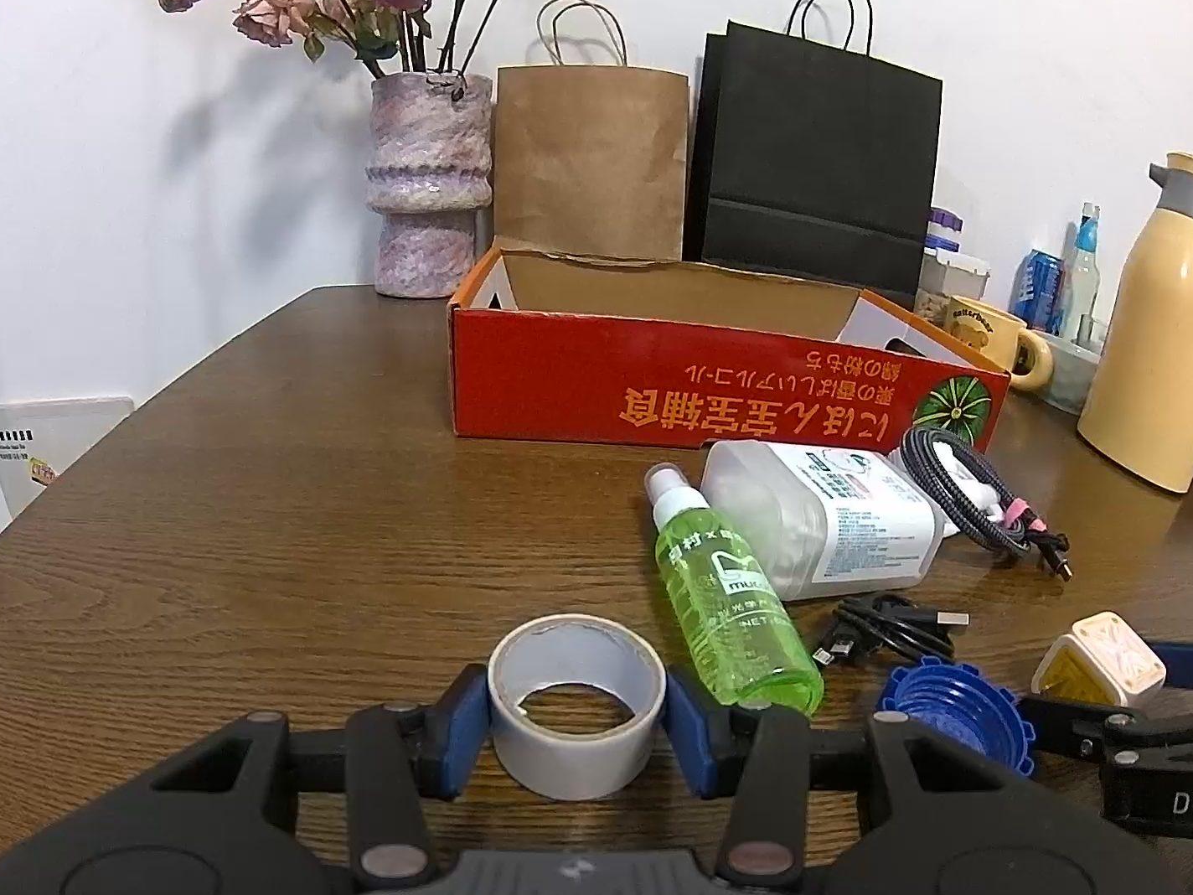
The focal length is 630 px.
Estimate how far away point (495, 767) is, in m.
0.156
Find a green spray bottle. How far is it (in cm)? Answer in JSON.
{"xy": [748, 654], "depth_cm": 16.0}
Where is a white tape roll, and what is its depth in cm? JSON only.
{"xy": [552, 651], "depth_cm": 17.1}
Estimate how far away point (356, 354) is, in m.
0.436
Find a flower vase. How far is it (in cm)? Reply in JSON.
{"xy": [426, 171], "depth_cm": 51.8}
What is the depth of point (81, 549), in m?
0.213
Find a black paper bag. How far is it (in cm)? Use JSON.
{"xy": [813, 159], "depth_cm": 52.3}
